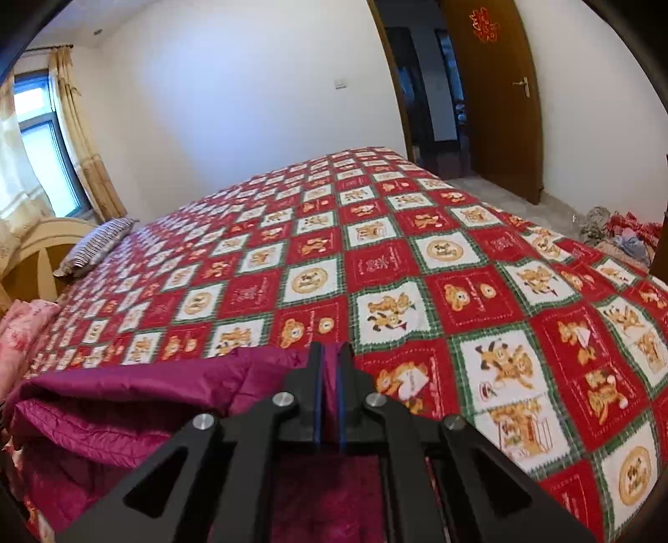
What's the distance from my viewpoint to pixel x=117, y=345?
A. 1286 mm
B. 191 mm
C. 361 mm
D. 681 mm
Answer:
C.
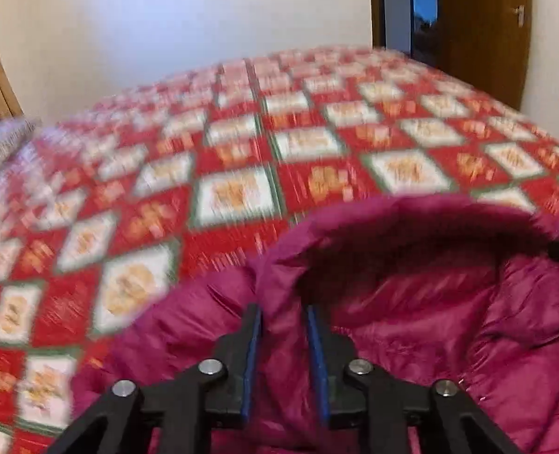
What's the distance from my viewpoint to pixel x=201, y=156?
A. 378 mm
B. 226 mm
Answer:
A.
